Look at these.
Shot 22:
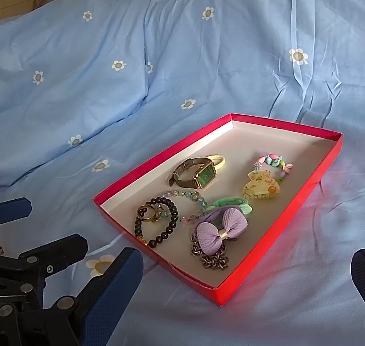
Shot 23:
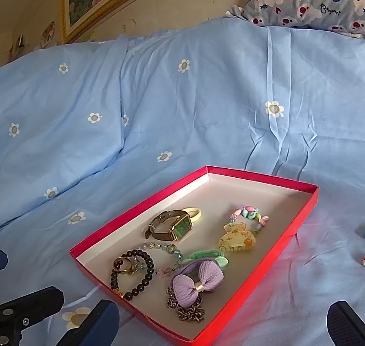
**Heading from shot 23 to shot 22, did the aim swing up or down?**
down

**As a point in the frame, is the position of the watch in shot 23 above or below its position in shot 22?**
below

